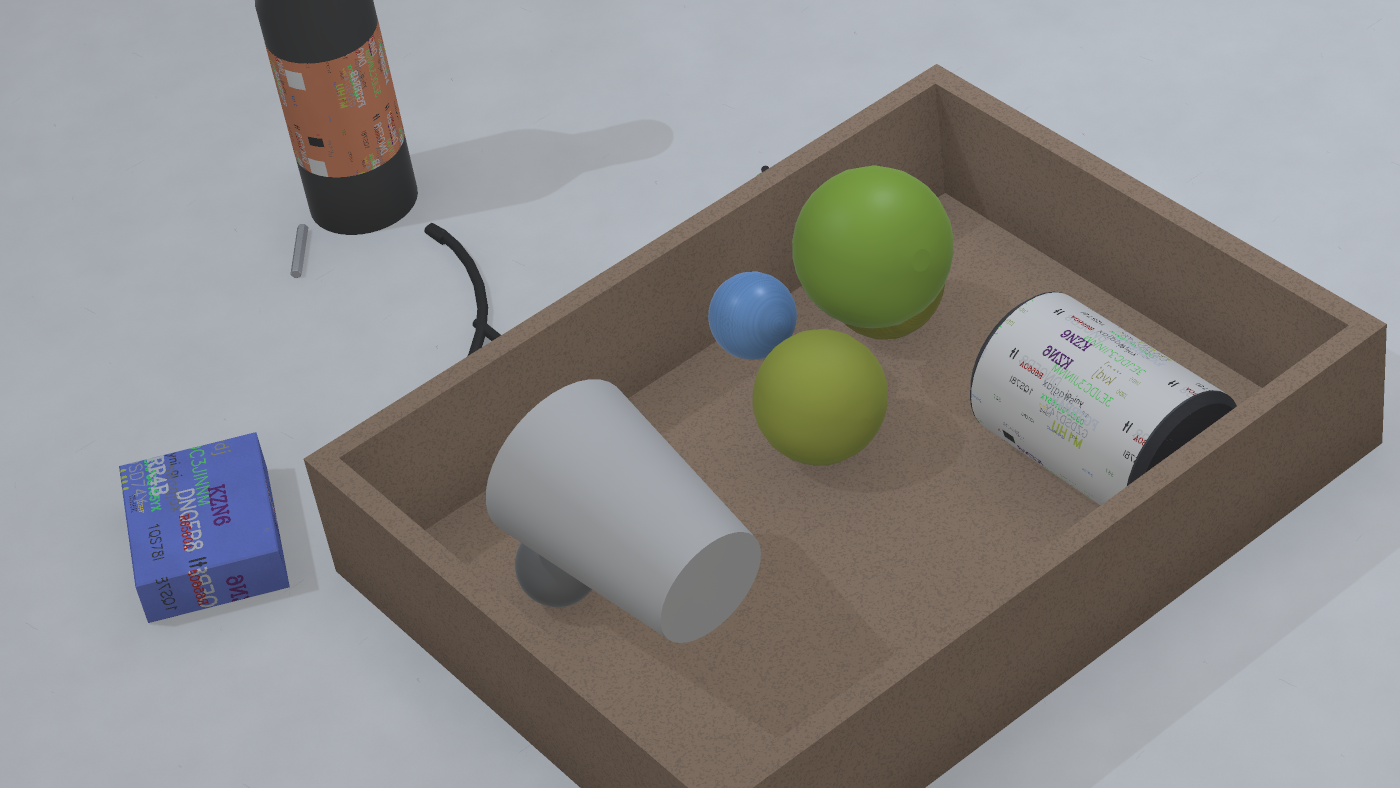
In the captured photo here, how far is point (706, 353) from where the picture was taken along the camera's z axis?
1546 millimetres

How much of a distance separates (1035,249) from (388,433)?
36.1cm

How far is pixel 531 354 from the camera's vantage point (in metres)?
1.467

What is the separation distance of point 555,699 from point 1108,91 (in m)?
0.542

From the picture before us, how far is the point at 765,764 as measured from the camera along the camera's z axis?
1.247 meters

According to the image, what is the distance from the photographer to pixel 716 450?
1.493 meters

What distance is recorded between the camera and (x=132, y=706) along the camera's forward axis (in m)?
1.419

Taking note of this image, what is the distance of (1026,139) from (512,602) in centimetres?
34.9

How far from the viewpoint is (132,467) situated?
4.923 ft

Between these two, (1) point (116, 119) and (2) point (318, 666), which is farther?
(1) point (116, 119)

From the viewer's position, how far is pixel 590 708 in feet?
4.219

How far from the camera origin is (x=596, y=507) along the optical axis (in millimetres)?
1327

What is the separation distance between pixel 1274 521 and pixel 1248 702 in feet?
0.361

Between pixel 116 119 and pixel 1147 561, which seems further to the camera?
pixel 116 119

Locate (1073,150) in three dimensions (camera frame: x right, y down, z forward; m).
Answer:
(0.184, -0.120, 1.515)

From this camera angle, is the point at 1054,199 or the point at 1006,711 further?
the point at 1054,199

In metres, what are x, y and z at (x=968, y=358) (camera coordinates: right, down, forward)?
(0.133, -0.018, 1.520)
